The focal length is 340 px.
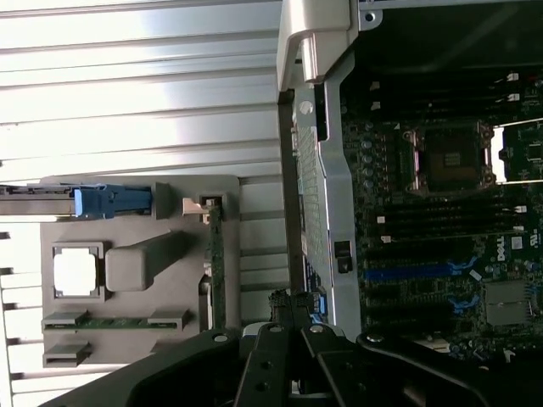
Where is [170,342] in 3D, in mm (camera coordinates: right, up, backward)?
(-110, -149, -367)

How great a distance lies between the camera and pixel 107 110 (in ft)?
1.21

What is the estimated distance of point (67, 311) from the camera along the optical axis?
36.2 cm

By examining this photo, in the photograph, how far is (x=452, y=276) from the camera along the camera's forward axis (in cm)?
35.6

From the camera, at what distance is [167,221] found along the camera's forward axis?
1.201ft

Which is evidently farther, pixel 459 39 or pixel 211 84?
pixel 211 84

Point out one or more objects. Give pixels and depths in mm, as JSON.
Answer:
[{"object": "chip", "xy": [75, 273], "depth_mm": 348}, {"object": "holder", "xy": [128, 212], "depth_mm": 286}]

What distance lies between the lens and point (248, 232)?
1.221 ft

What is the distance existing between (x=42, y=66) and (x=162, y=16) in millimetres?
145

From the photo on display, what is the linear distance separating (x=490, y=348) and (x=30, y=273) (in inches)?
20.30

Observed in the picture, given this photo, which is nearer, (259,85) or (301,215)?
(301,215)

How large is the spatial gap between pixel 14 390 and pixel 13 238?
173 mm

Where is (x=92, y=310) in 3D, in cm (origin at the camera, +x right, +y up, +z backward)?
(-19.6, -11.4, -36.5)

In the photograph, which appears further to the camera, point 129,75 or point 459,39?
point 129,75

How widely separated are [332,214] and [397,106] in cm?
20.4

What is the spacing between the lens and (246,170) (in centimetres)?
37.0

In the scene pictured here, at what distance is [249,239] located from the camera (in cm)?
37.2

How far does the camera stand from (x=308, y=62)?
20.8 cm
